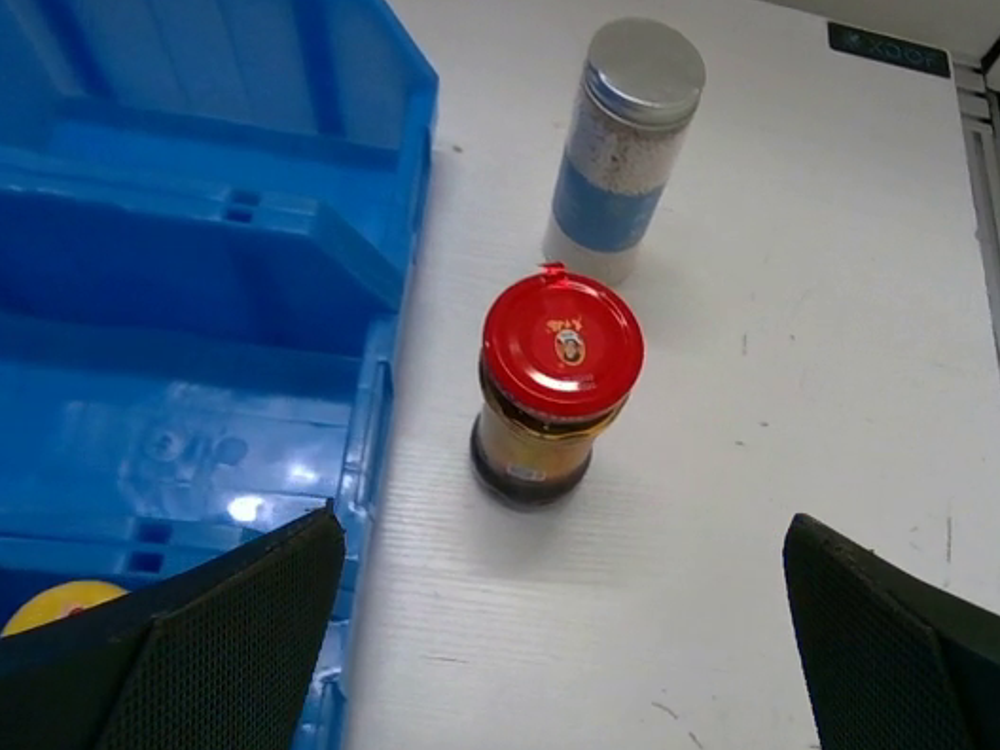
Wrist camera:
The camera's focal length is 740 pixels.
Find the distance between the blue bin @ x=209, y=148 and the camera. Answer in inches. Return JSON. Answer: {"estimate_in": 17.7}
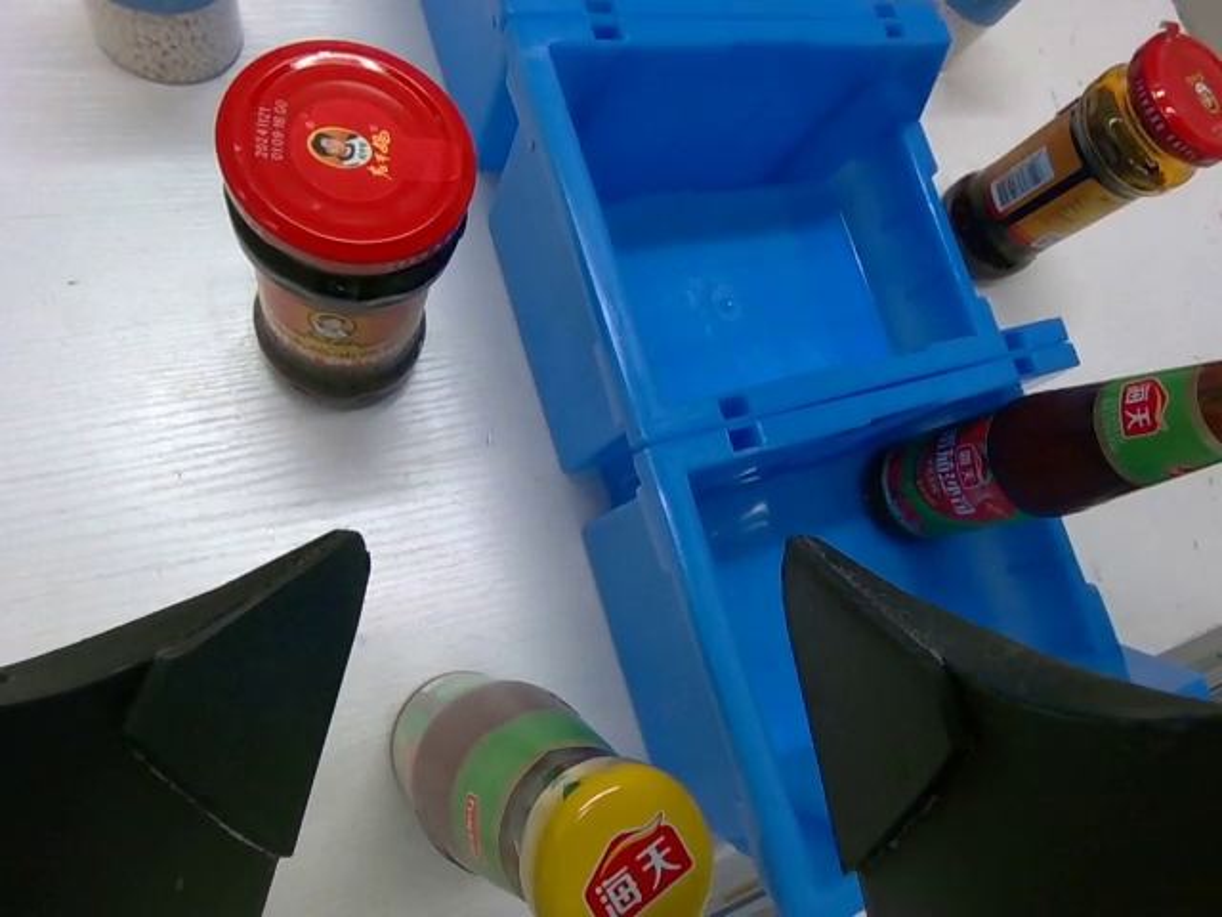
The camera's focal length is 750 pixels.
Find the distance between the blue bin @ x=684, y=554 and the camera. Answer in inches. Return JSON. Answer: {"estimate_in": 8.9}
